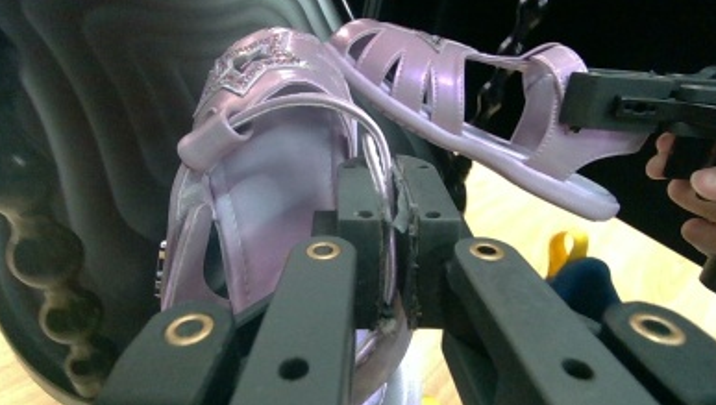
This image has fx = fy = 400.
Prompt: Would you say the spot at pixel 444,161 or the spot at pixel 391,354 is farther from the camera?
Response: the spot at pixel 444,161

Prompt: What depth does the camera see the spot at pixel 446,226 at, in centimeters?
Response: 8.5 centimetres

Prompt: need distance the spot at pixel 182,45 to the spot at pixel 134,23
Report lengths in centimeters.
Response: 2.8 centimetres

